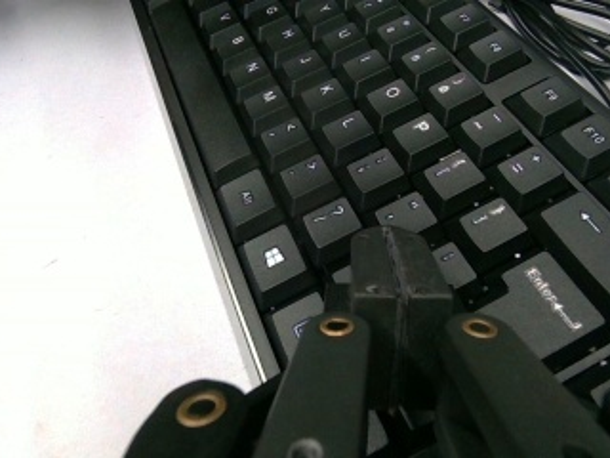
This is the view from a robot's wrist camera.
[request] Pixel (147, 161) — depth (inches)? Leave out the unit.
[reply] 6.9
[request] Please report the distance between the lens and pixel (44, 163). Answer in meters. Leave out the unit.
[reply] 0.189
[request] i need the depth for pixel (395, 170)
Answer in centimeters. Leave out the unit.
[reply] 12.4
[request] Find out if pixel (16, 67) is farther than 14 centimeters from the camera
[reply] Yep
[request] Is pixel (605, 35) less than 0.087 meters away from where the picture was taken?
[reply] Nope
